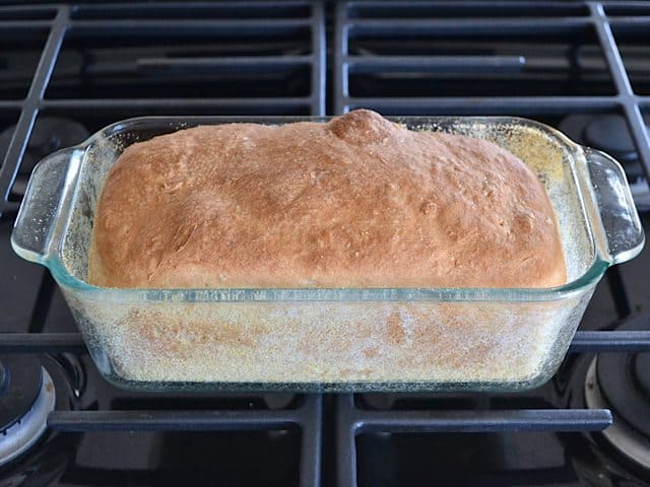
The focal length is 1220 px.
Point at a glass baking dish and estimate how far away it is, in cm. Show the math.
Location: (332, 315)
Edge pixels: (27, 259), (642, 244)
Size in pixels = √((642 − 27)² + (259 − 244)²) = 615 px
Physical size ≈ 27.3 cm
Distance from the camera = focal length × physical size / size in pixels = 1220 × 27.3 / 615 = 54.2 cm
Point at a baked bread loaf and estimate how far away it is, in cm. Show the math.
Location: (324, 211)
Edge pixels: (96, 207), (551, 215)
Size in pixels = √((551 − 96)² + (215 − 207)²) = 455 px
Physical size ≈ 20.1 cm
Distance from the camera = focal length × physical size / size in pixels = 1220 × 20.1 / 455 = 53.9 cm
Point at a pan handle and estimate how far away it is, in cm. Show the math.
Location: (614, 207)
Edge pixels: (598, 150), (630, 258)
Size in pixels = √((630 − 598)² + (258 − 150)²) = 113 px
Physical size ≈ 5.1 cm
Distance from the camera = focal length × physical size / size in pixels = 1220 × 5.1 / 113 = 55.1 cm
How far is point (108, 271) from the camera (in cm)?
53.8
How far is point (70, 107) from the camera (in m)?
0.703
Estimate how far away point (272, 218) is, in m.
0.532
